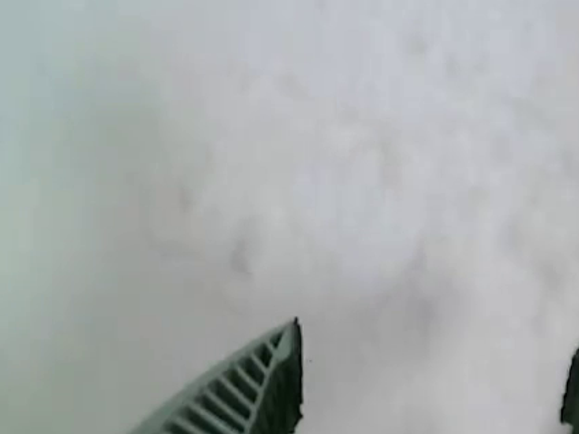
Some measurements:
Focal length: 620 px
Which sits in front relative to the camera, the point at 164,69 or the point at 342,290? -> The point at 342,290
The point at 233,251 is how far from the point at 574,8? No need to be exact. -> Around 12cm
How far back from the lens is the point at 574,8? No need to be exact. -> Around 18cm
Tell me the distance between the camera and the point at 274,81. No need to be exact. -> Around 20cm
